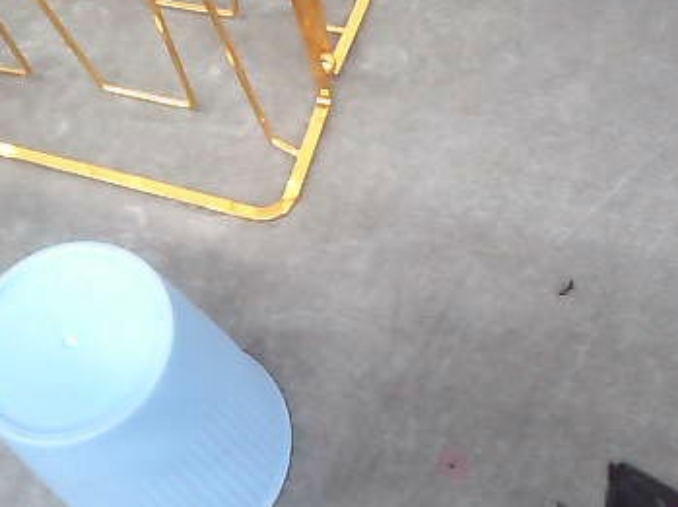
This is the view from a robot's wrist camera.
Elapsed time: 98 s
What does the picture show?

An upside-down light-blue plastic cup or bin sits on a grey surface near a yellow metal wire frame, with a dark object at the bottom right corner.

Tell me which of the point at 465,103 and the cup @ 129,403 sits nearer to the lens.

The cup @ 129,403.

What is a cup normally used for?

Holding drinks.

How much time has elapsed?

98 seconds have elapsed.

